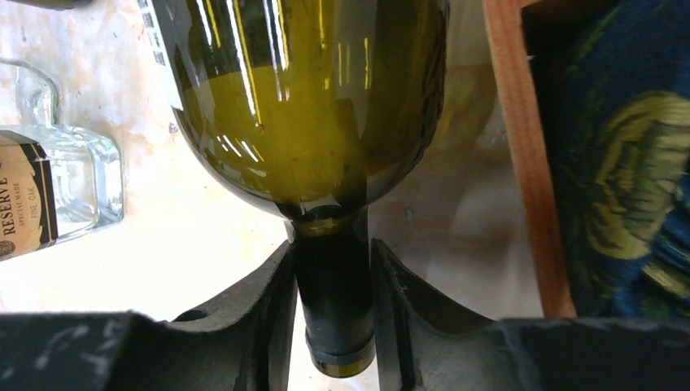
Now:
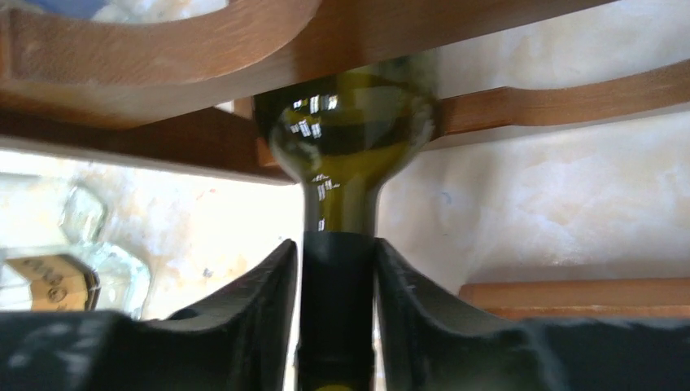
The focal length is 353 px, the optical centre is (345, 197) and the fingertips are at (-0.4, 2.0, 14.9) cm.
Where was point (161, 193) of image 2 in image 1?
[101, 44]
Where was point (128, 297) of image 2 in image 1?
[97, 180]
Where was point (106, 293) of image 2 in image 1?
[64, 169]
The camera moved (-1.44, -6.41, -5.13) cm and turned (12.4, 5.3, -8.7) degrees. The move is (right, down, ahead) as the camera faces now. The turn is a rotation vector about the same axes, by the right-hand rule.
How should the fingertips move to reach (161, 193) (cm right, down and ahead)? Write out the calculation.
Match in image 1: (101, 44)
Lens distortion: small
Without the rotation = (101, 44) rotated by (-12.4, -5.3, 8.7) degrees = (92, 85)
Disparity in y = 85 - 193 = -108 px
Pixels from centre = 85 - 197 = -112 px
Depth = (focal length · move down - pixels from centre · move ahead) / disparity = (353 · (-6.41) - (-112) · (-5.13)) / (-108) = (-2262.73 - 574.56) / (-108) = -2837.29 / (-108) = 26.3 cm
Right of the camera = (x - centre x) · depth / focal length = (161 - 345) · 26.3 / 353 = -13.7 cm
Down from the camera = (y - centre y) · depth / focal length = (193 - 197) · 26.3 / 353 = -0.3 cm
From the fingertips = (right, down, depth) - fingertips = (-13.7, -0.3, 26.3) - (-0.4, 2.0, 14.9) = (-13.3, -2.3, 11.4) cm
If I closed now, would that point be between the fingertips? no
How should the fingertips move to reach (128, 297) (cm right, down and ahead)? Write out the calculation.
Match in image 1: (97, 180)
Lens distortion: small
Without the rotation = (97, 180) rotated by (-12.4, -5.3, 8.7) degrees = (44, 215)
Disparity in x = 44 - 128 = -84 px
Pixels from centre = 44 - 345 = -301 px
Depth = (focal length · move right - pixels from centre · move ahead) / disparity = (353 · (-1.44) - (-301) · (-5.13)) / (-84) = (-508.32 - 1544.13) / (-84) = -2052.45 / (-84) = 24.4 cm
Right of the camera ≈ -15.2 cm
Down from the camera ≈ 7.0 cm
From the fingertips = (right, down, depth) - fingertips = (-15.2, 7.0, 24.4) - (-0.4, 2.0, 14.9) = (-14.8, 5.0, 9.5) cm
If I closed now, would that point be between the fingertips? no
